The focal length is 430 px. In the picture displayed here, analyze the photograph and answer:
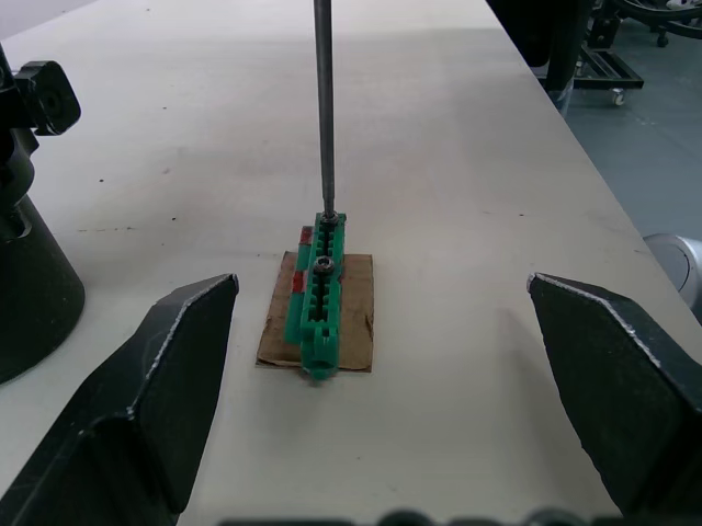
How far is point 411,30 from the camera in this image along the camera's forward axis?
33.2 centimetres

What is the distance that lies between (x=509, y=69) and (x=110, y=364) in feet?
0.895

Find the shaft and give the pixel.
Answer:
(323, 111)

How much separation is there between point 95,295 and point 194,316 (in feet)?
0.231

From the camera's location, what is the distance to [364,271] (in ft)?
0.417

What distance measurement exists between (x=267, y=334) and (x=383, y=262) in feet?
0.140

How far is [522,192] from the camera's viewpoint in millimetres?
161

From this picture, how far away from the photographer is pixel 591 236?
0.461ft

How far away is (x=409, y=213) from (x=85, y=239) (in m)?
0.113

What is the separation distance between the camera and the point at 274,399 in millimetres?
101

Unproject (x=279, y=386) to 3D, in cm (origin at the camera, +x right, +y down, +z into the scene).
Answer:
(-1.7, 3.0, 10.3)

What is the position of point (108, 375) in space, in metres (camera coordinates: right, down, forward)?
(-0.035, 0.016, 0.061)

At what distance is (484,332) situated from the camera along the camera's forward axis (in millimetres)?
113

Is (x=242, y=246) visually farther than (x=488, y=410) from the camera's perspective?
Yes

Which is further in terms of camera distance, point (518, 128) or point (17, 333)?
point (518, 128)

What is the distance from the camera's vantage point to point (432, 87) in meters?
0.243

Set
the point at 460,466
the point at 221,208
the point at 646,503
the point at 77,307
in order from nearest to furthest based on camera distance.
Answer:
the point at 646,503 < the point at 460,466 < the point at 77,307 < the point at 221,208

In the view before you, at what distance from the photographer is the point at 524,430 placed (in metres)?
0.092
